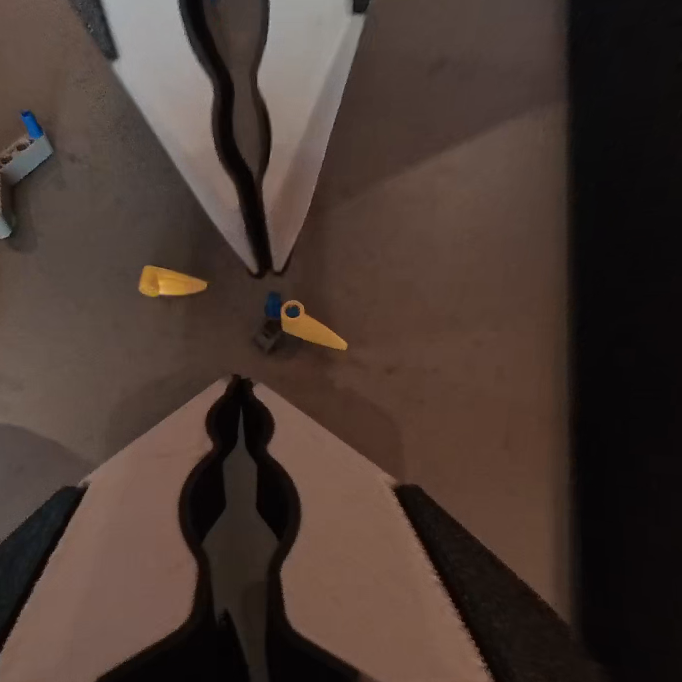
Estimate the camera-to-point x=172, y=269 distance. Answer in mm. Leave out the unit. 193
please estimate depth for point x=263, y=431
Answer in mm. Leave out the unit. 116
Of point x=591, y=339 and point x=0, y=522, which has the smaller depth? point x=0, y=522
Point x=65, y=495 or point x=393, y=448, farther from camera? point x=393, y=448
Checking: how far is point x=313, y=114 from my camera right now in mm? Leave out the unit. 143
